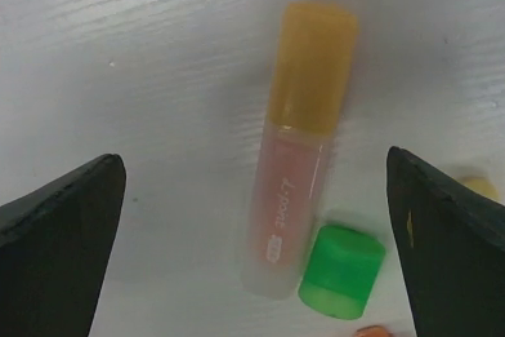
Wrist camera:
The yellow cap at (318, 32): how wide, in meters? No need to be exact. Just about 0.02 meters.
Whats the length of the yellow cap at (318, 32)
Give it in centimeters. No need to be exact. I make the yellow cap at (318, 32) about 4 centimeters.
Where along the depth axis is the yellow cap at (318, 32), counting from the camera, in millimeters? I'd estimate 154 millimeters.
